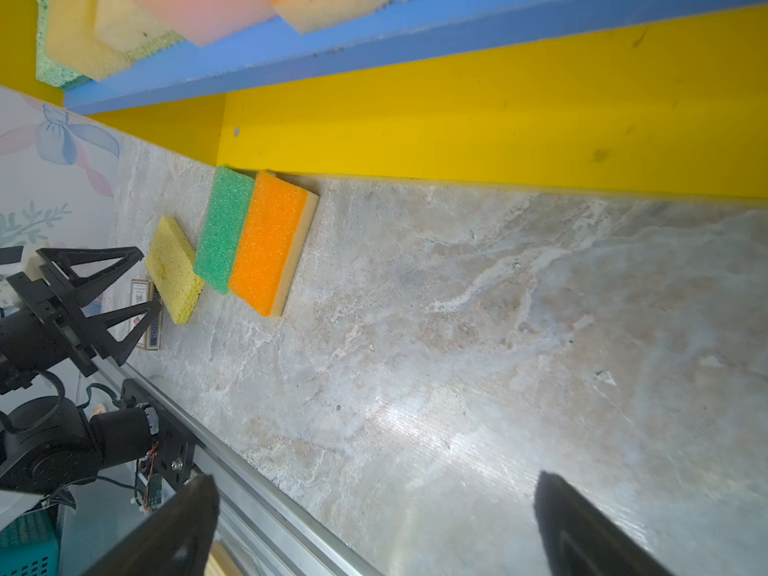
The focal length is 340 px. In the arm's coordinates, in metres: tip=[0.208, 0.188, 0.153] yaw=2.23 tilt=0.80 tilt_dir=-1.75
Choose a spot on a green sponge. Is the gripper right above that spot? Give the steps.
Green sponge: at (232, 189)
Where the gripper would land: (499, 405)
Error right in the picture ≈ -0.257 m
Error up in the picture ≈ 0.184 m
Picture right, in the arm's axes = (cos(yaw), sin(yaw)) = (cos(2.23), sin(2.23)) = (-0.612, 0.790)
Picture up, in the arm's axes = (-sin(yaw), cos(yaw)) = (-0.790, -0.612)
Move = error right * picture right + error up * picture up = -0.257 * (-0.612, 0.790) + 0.184 * (-0.790, -0.612) = (0.012, -0.316) m
New position = tip + move = (0.208, 0.188) + (0.012, -0.316) = (0.220, -0.128) m
Distance to move = sqrt(0.012^2 + (-0.316)^2) = 0.316 m
Lined up (within 0.02 m)? 0.316 >= 0.02, so no
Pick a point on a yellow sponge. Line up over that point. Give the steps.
Yellow sponge: at (75, 48)
Where the gripper would land: (499, 405)
Error right in the picture ≈ -0.187 m
Error up in the picture ≈ 0.197 m
Picture right, in the arm's axes = (cos(yaw), sin(yaw)) = (cos(2.23), sin(2.23)) = (-0.612, 0.790)
Picture up, in the arm's axes = (-sin(yaw), cos(yaw)) = (-0.790, -0.612)
Move = error right * picture right + error up * picture up = -0.187 * (-0.612, 0.790) + 0.197 * (-0.790, -0.612) = (-0.041, -0.268) m
New position = tip + move = (0.208, 0.188) + (-0.041, -0.268) = (0.167, -0.080) m
Distance to move = sqrt((-0.041)^2 + (-0.268)^2) = 0.271 m
Lined up to begin with (within 0.02 m)? 0.271 >= 0.02, so no
